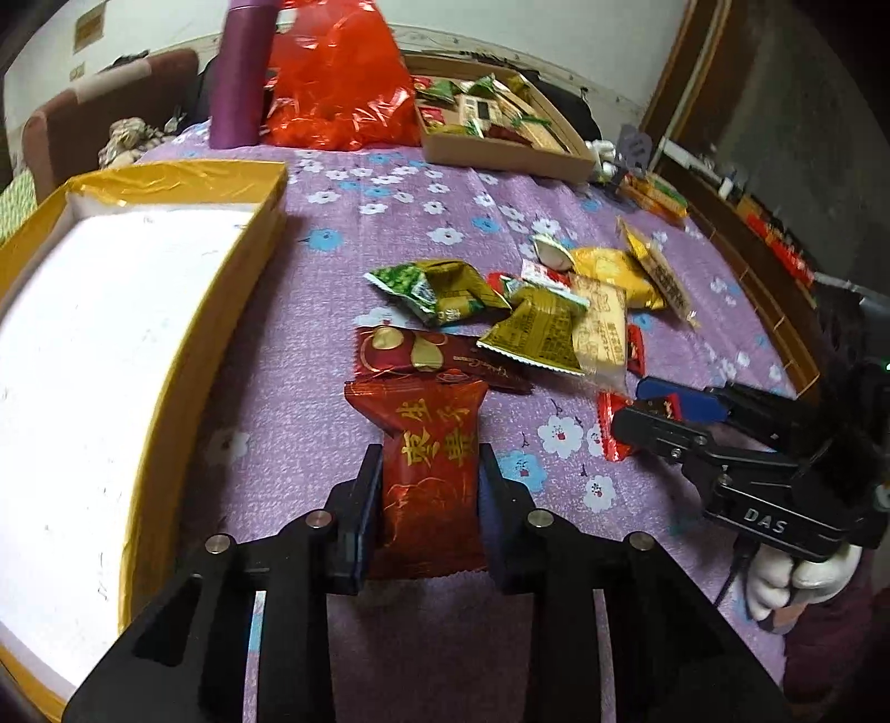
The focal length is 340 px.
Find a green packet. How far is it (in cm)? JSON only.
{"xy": [443, 290], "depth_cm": 17.6}
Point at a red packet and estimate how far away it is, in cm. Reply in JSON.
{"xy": [634, 337], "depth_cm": 20.1}
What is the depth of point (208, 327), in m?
0.112
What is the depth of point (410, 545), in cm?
9.1
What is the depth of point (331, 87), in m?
0.269
